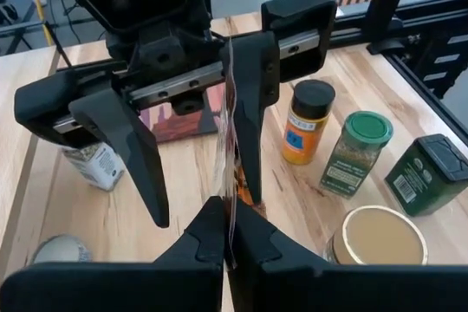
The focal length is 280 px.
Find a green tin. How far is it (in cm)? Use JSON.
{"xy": [421, 173], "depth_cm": 29.4}
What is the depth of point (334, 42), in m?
0.52
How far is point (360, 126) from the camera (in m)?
0.28
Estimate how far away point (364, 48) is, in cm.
51.6
